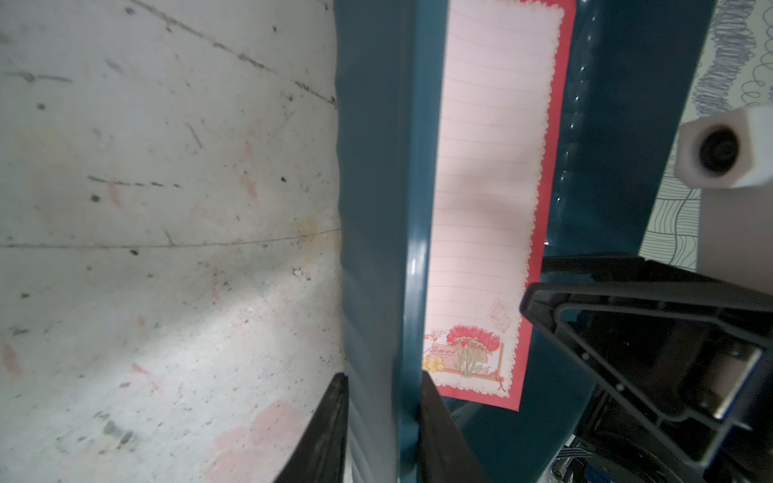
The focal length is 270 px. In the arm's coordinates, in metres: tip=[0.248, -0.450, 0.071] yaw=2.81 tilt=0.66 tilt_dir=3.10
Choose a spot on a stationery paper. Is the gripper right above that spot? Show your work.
Stationery paper: pixel (508, 39)
Where the gripper would land: (317, 316)
Gap right in the image ≈ 0.100 m
Gap up in the image ≈ 0.124 m
Image right, in the arm's axes = (cos(yaw), sin(yaw)) = (cos(2.81), sin(2.81)) = (-0.946, 0.326)
Image up, in the arm's axes = (-sin(yaw), cos(yaw)) = (-0.326, -0.946)
Move = gap right · image right + gap up · image up = 0.100 · (-0.946, 0.326) + 0.124 · (-0.326, -0.946) = (-0.135, -0.085) m
New position = tip + move = (0.248, -0.450) + (-0.135, -0.085) = (0.113, -0.535) m
Distance to move = √((-0.135)² + (-0.085)²) = 0.160 m
Lined up (within 0.02 m)? 0.160 ≥ 0.02, so no
